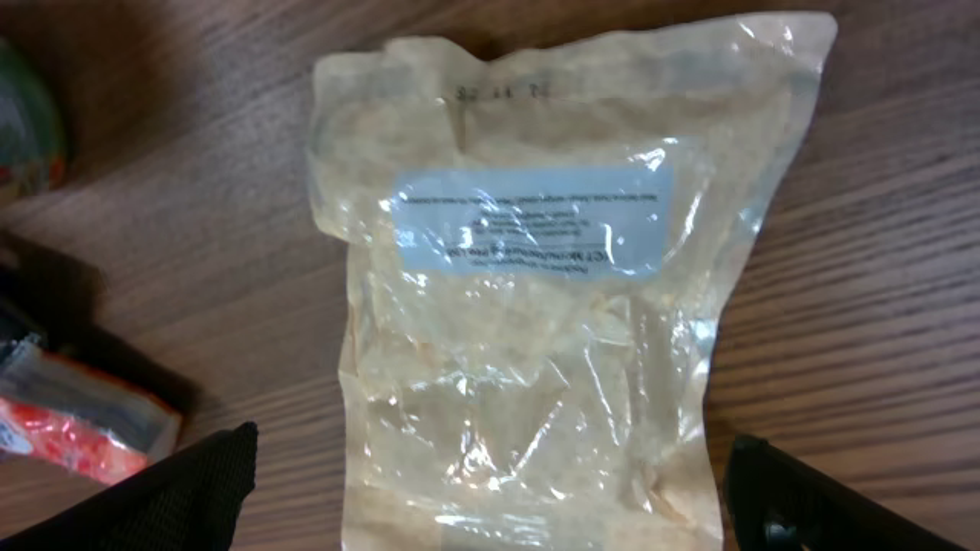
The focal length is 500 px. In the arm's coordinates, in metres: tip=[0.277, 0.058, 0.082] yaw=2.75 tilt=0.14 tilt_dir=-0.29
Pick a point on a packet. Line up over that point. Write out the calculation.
Packet: at (457, 166)
Going straight down, the gripper lands at: (515, 299)
Error right in the picture ~ -0.018 m
Error up in the picture ~ 0.040 m
Picture right, in the arm's axes = (cos(yaw), sin(yaw)) = (cos(2.75), sin(2.75)) = (-0.924, 0.382)
Picture up, in the arm's axes = (-sin(yaw), cos(yaw)) = (-0.382, -0.924)
Move = error right * picture right + error up * picture up = -0.018 * (-0.924, 0.382) + 0.040 * (-0.382, -0.924) = (0.001, -0.044) m
New position = tip + move = (0.277, 0.058) + (0.001, -0.044) = (0.278, 0.014) m
Distance to move = sqrt(0.001**2 + (-0.044)**2) = 0.044 m
Lined up to begin with (within 0.02 m)? 0.044 >= 0.02, so no
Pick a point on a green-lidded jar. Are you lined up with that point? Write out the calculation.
Green-lidded jar: at (32, 130)
Going straight down, the gripper lands at: (515, 299)
Error right in the picture ~ -0.171 m
Error up in the picture ~ 0.043 m
Picture right, in the arm's axes = (cos(yaw), sin(yaw)) = (cos(2.75), sin(2.75)) = (-0.924, 0.382)
Picture up, in the arm's axes = (-sin(yaw), cos(yaw)) = (-0.382, -0.924)
Move = error right * picture right + error up * picture up = -0.171 * (-0.924, 0.382) + 0.043 * (-0.382, -0.924) = (0.142, -0.105) m
New position = tip + move = (0.277, 0.058) + (0.142, -0.105) = (0.419, -0.047) m
Distance to move = sqrt(0.142**2 + (-0.105)**2) = 0.177 m
Lined up (within 0.02 m)? 0.177 >= 0.02, so no
